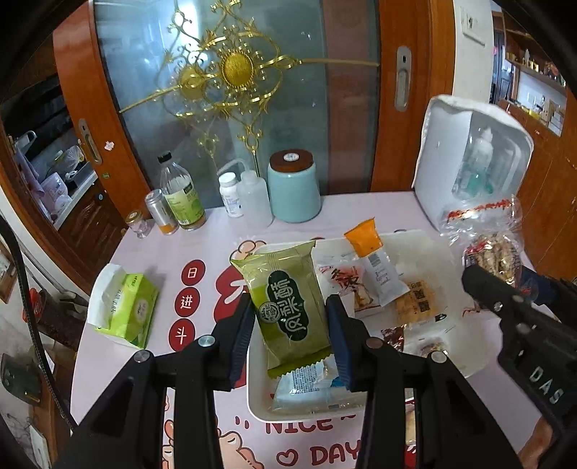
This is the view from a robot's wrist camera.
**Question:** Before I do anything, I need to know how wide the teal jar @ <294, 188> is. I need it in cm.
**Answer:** ~10.3 cm

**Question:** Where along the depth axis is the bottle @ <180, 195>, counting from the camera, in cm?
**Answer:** ~43.0 cm

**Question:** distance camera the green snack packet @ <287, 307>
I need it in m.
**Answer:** ~0.110 m

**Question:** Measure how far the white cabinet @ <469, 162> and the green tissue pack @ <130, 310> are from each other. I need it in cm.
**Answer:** ~67.9 cm

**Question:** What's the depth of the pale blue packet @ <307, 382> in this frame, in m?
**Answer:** ~0.223 m

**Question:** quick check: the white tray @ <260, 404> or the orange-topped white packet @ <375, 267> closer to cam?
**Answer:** the white tray

